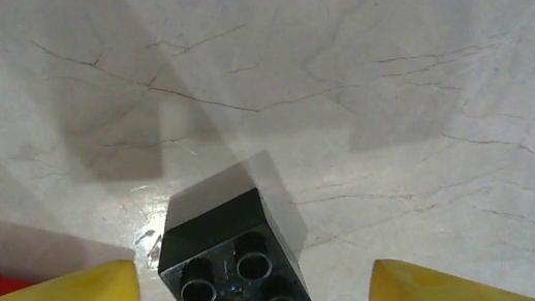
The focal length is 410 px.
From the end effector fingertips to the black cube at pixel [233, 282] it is 1.7 centimetres.
